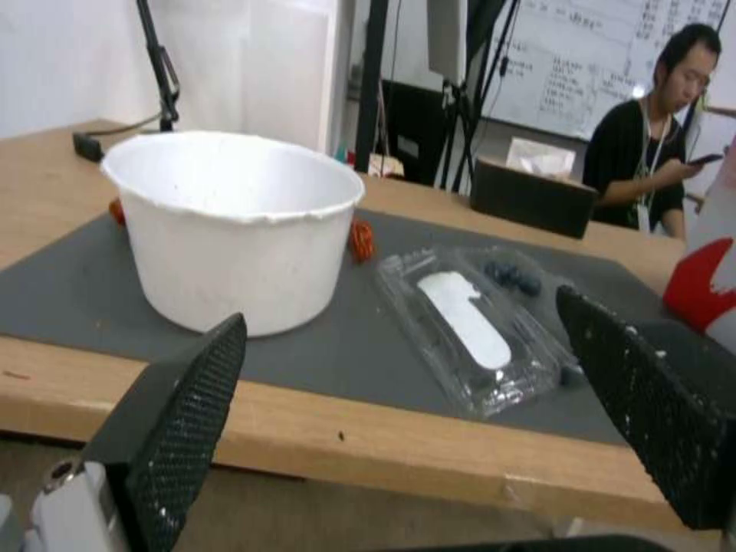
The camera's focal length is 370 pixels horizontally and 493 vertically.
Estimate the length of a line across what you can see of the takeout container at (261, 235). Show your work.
Physical size ≈ 17.7 cm
Opposite edges: (127, 224), (345, 243)
Apparent size = sqrt((345 - 127)^2 + (243 - 224)^2) = 219 px
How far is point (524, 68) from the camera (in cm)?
242.8
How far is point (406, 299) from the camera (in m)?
0.391
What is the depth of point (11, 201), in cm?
43.5
